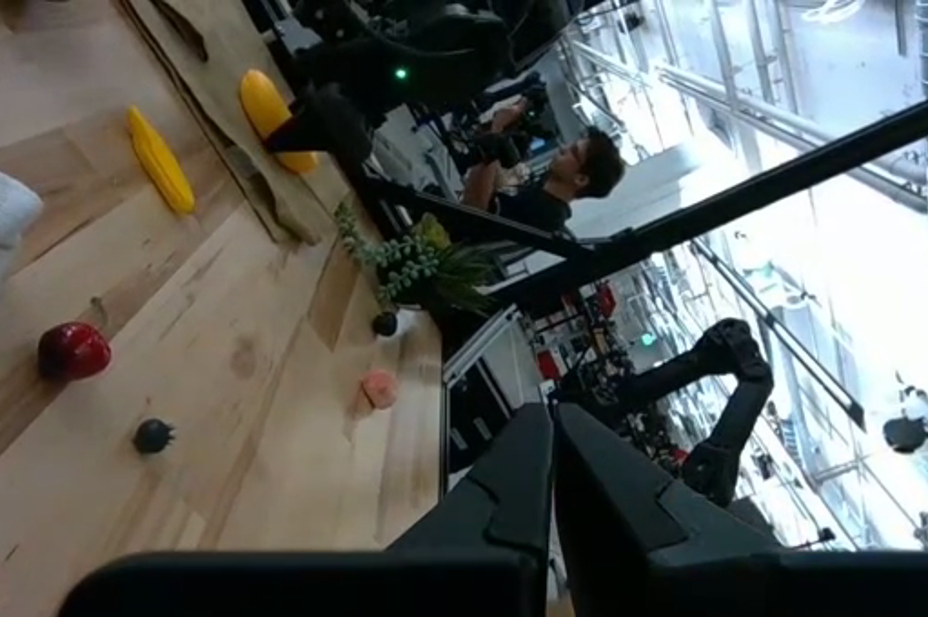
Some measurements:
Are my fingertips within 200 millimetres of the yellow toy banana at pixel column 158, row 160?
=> no
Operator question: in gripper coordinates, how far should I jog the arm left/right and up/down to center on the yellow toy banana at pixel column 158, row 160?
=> 216 millimetres to the left / 33 millimetres up
